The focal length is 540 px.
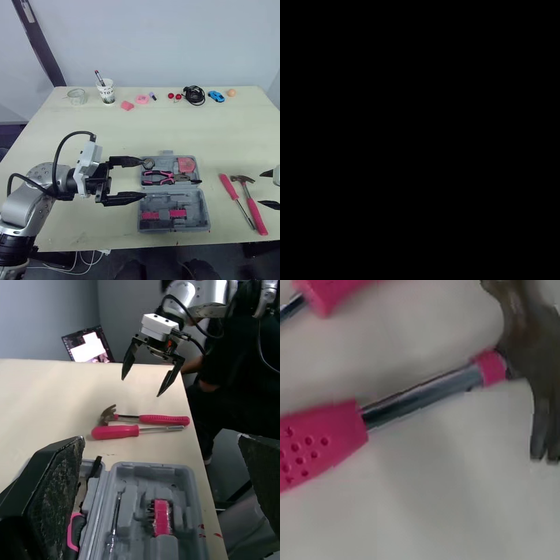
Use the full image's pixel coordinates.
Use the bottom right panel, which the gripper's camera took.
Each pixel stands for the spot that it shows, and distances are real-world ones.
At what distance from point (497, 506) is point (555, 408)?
3.8 centimetres

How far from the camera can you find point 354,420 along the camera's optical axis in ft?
0.536

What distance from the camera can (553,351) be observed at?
189 mm

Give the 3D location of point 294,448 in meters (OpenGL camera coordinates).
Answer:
(-0.037, -0.008, -0.156)

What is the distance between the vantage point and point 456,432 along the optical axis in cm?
18.2

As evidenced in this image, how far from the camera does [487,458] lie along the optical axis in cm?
18.4

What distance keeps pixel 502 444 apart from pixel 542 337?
4.0 centimetres

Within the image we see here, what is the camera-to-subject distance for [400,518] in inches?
6.88

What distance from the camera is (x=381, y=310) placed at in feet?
0.581

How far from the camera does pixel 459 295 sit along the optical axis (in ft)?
0.608

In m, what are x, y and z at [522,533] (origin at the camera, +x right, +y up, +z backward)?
(0.033, -0.037, -0.184)

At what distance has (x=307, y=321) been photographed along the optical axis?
0.556 ft

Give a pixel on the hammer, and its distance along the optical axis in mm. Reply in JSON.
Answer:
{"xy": [391, 413], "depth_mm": 174}

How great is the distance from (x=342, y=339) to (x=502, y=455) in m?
0.066

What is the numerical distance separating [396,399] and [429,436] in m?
0.017
